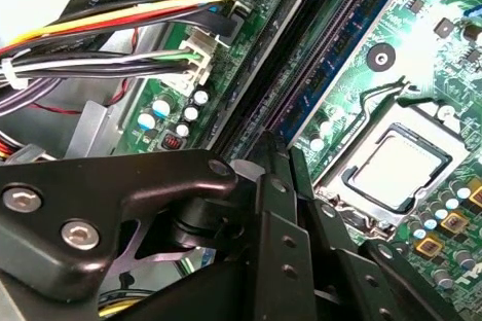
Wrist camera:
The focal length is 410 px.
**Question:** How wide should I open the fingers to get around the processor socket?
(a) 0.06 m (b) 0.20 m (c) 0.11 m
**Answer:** a

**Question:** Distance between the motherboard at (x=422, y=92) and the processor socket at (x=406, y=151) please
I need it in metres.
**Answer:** 0.03 m

